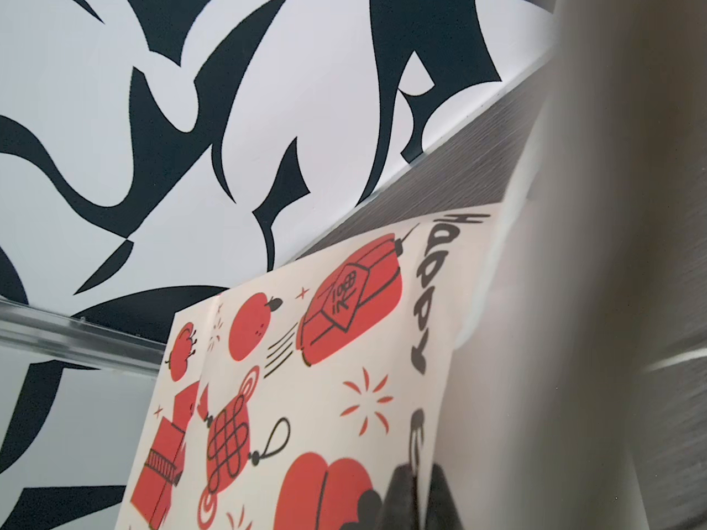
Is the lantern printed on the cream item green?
No, the printed lantern is red.

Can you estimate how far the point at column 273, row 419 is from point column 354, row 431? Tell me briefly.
~5.1 cm

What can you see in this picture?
A cream paper-like item printed with red festive drawings and dark lettering stands near a white surface with bold black curved patterns, with a blurry pale shape close to the camera on the right.

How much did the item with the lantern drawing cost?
I can't tell its price from the photo.

